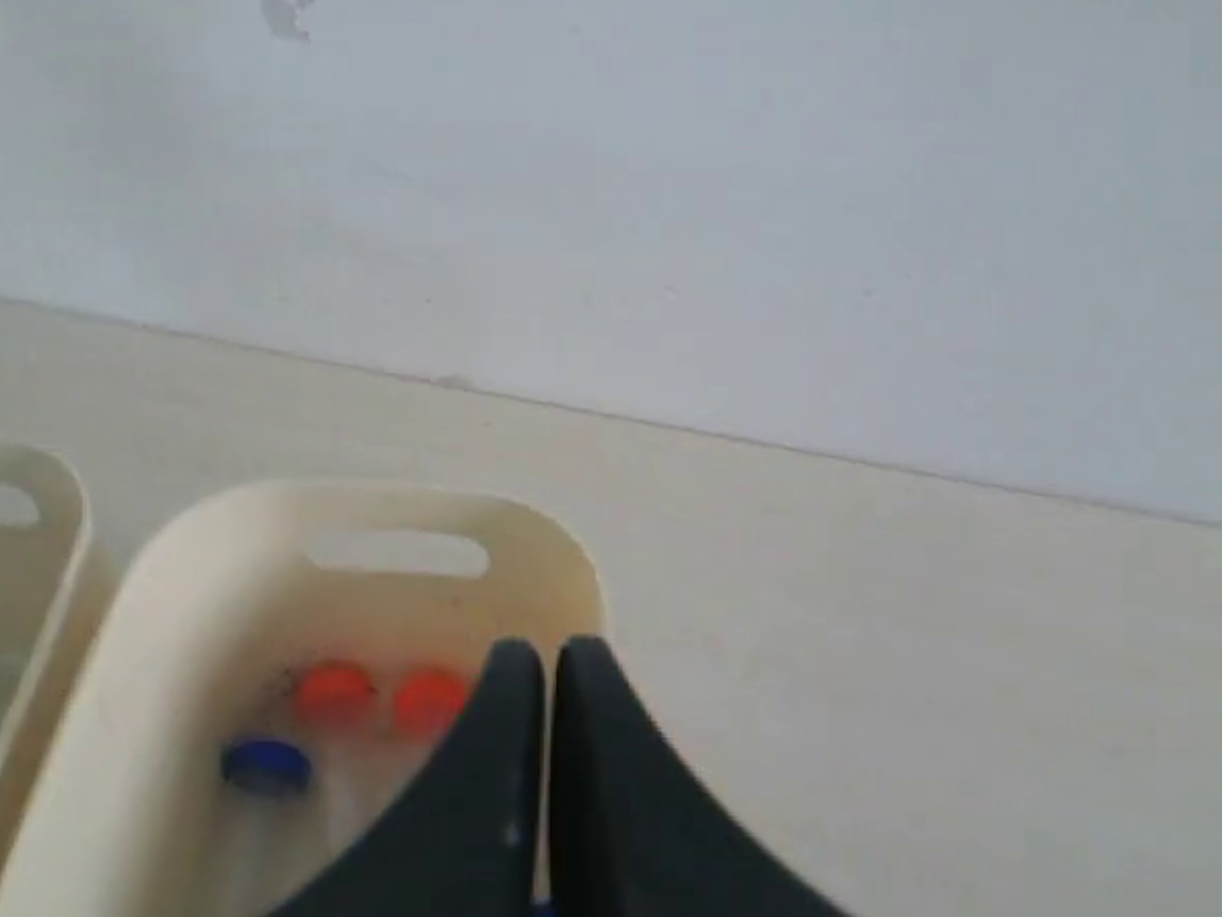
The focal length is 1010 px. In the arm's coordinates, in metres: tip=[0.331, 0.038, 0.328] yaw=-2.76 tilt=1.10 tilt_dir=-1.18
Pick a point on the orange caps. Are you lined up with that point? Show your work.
Orange caps: at (332, 691)
Going straight down, the gripper lands: below the image
Offset right in the image ≈ -0.107 m
Offset up in the image ≈ 0.182 m
Image right, in the arm's axes = (cos(yaw), sin(yaw)) = (cos(-2.76), sin(-2.76)) = (-0.928, -0.372)
Image up, in the arm's axes = (-sin(yaw), cos(yaw)) = (0.372, -0.928)
Move = offset right × image right + offset up × image up = -0.107 × (-0.928, -0.372) + 0.182 × (0.372, -0.928) = (0.167, -0.129) m
Target = tip + move = (0.331, 0.038) + (0.167, -0.129) = (0.498, -0.091) m
Length of the move = √(0.167² + (-0.129)²) = 0.211 m
Lined up (within 0.02 m)? 0.211 ≥ 0.02, so no
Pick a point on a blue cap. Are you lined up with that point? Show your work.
Blue cap: at (264, 763)
Going straight down, the gripper lands: below the image
Offset right in the image ≈ -0.129 m
Offset up in the image ≈ 0.143 m
Image right, in the arm's axes = (cos(yaw), sin(yaw)) = (cos(-2.76), sin(-2.76)) = (-0.928, -0.372)
Image up, in the arm's axes = (-sin(yaw), cos(yaw)) = (0.372, -0.928)
Move = offset right × image right + offset up × image up = -0.129 × (-0.928, -0.372) + 0.143 × (0.372, -0.928) = (0.173, -0.085) m
Target = tip + move = (0.331, 0.038) + (0.173, -0.085) = (0.504, -0.047) m
Length of the move = √(0.173² + (-0.085)²) = 0.193 m
Lined up (within 0.02 m)? 0.193 ≥ 0.02, so no
